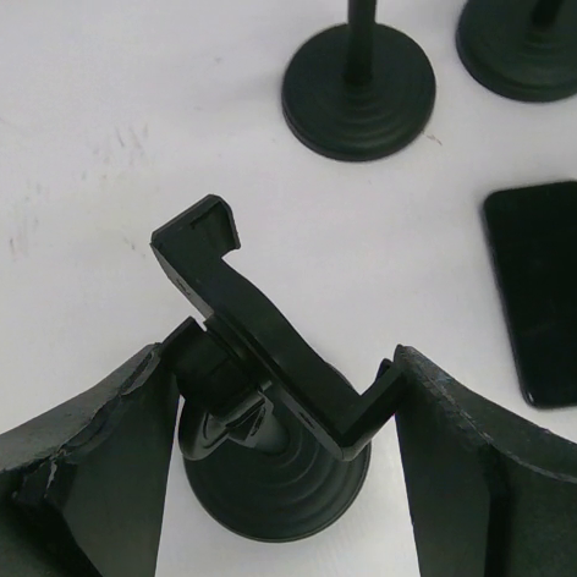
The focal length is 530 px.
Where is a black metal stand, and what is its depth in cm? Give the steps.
Position in the image: (357, 99)
Opposite edges: (305, 143), (410, 39)
Apparent span = √((410 - 305)² + (143 - 39)²) = 148 px
Real span ≈ 11.3 cm
Depth = focal length × real span / apparent span = 530 × 11.3 / 148 = 40.5 cm
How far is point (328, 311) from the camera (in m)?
0.356
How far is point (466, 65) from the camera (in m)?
0.392
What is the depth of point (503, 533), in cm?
7.1
